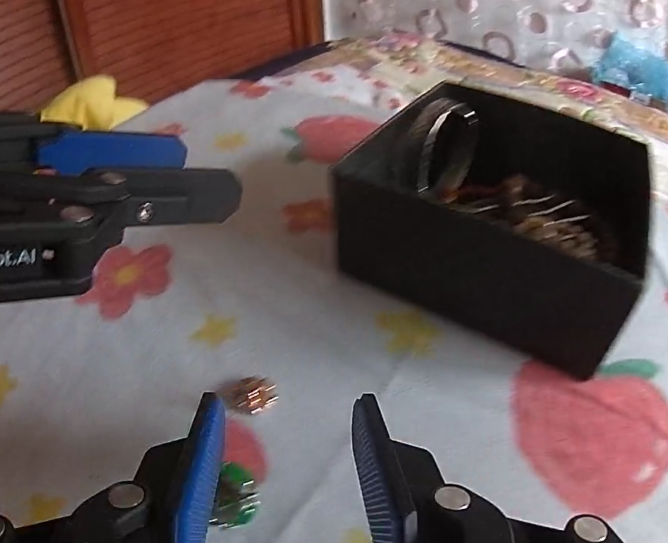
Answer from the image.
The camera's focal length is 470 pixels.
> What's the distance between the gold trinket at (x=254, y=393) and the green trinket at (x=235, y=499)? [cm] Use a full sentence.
Measured point to point, the gold trinket at (x=254, y=393) and the green trinket at (x=235, y=499) are 4.3 cm apart.
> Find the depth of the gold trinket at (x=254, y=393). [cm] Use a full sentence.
From the look of it, the gold trinket at (x=254, y=393) is 16.7 cm from the camera.
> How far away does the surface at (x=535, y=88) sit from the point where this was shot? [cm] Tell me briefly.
The surface at (x=535, y=88) is at a depth of 113.5 cm.
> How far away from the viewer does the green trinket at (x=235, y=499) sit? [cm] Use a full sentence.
The picture puts the green trinket at (x=235, y=499) at a depth of 13.4 cm.
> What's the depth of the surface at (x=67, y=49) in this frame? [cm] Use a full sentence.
From the look of it, the surface at (x=67, y=49) is 72.8 cm from the camera.
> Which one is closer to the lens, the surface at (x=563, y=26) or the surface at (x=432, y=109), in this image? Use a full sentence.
Between the surface at (x=563, y=26) and the surface at (x=432, y=109), the one that comes first in depth is the surface at (x=432, y=109).
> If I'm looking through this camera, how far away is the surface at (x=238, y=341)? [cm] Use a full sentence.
The range from the camera to the surface at (x=238, y=341) is 19.1 cm.
